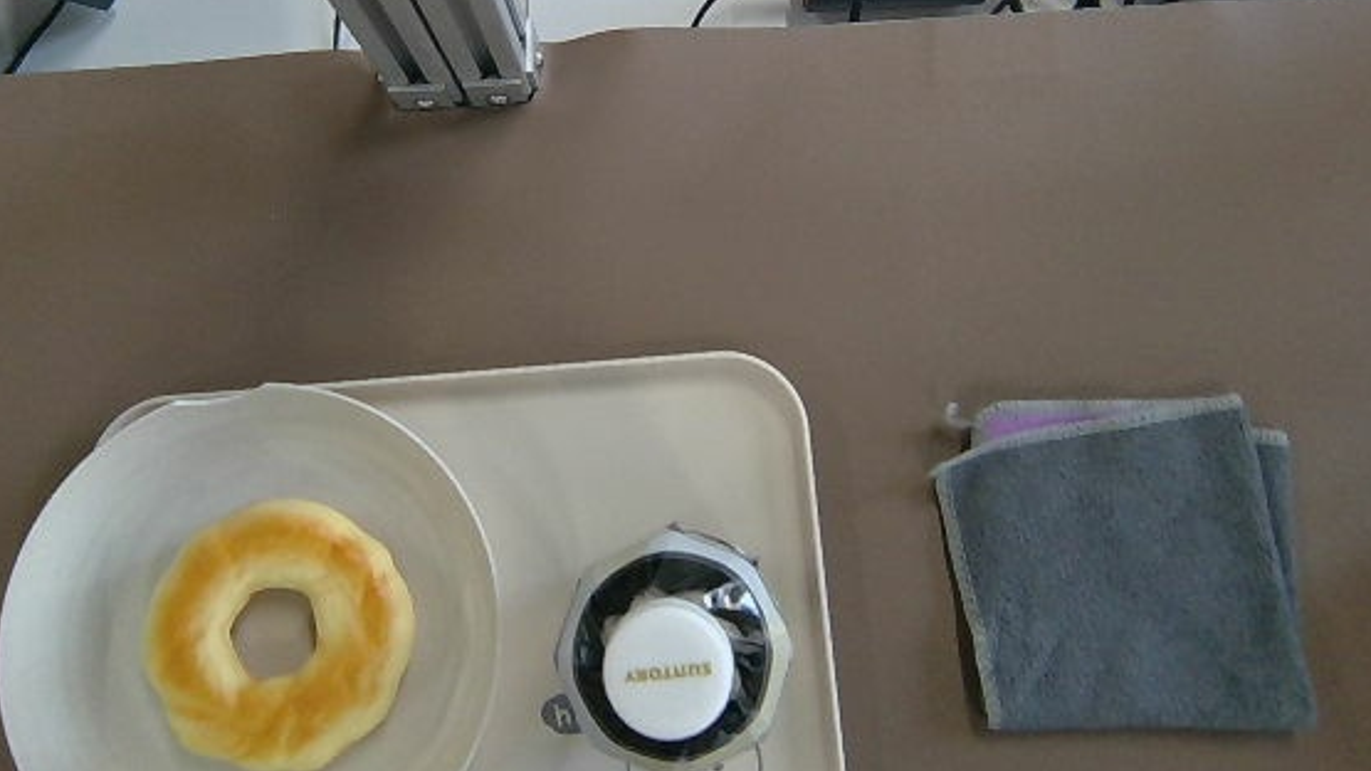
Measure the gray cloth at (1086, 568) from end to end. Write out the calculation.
Real size ≈ 13.0 cm
Edge pixels: (954, 572), (1293, 563)
Apparent size = √((1293 - 954)² + (572 - 563)²) = 339 px
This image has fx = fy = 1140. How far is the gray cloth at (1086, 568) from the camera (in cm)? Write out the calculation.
Depth = focal length × real size / apparent size = 1140 × 13.0 / 339 = 43.7 cm
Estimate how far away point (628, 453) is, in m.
0.482
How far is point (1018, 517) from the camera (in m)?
0.457
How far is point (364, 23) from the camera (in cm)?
44.5
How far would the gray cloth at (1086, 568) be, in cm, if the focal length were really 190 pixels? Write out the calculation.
Depth = focal length × real size / apparent size = 190 × 13.0 / 339 = 7.3 cm
